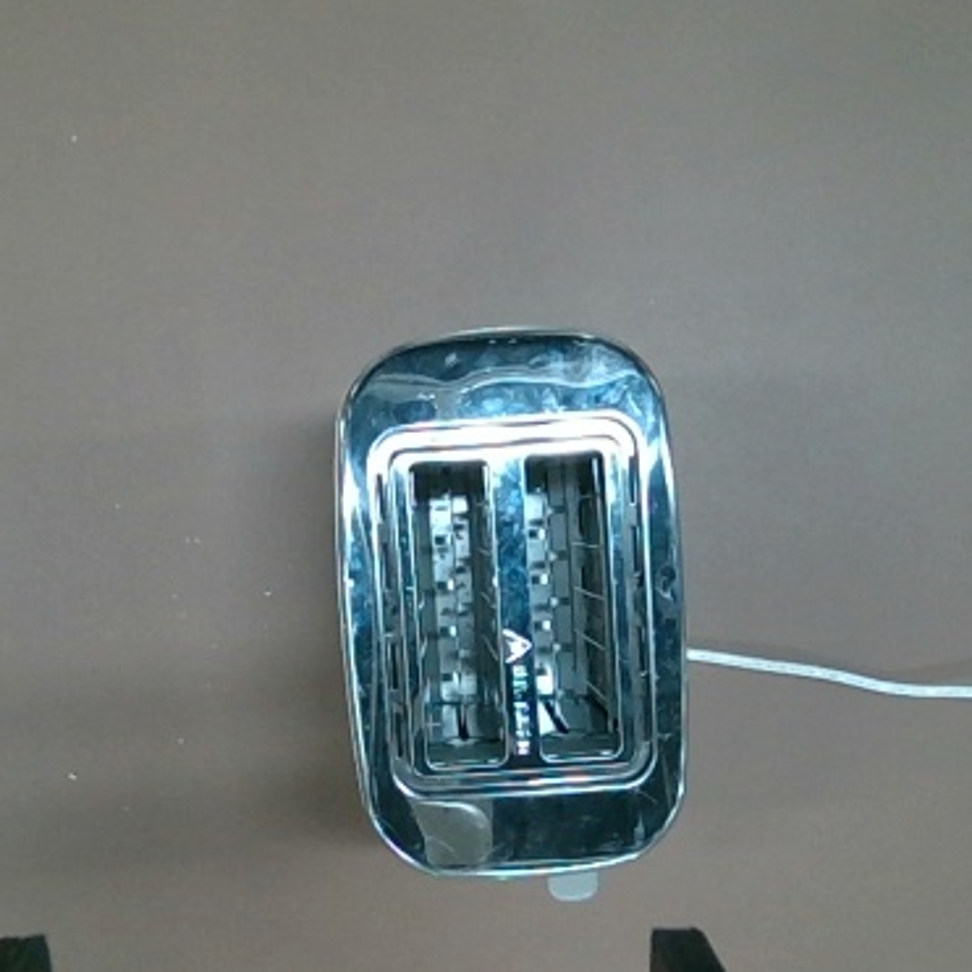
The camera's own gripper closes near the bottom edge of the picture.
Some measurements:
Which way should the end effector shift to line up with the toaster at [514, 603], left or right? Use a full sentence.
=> The side of the gripper that the toaster at [514, 603] is on is the right.
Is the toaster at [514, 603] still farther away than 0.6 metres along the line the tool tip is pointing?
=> no
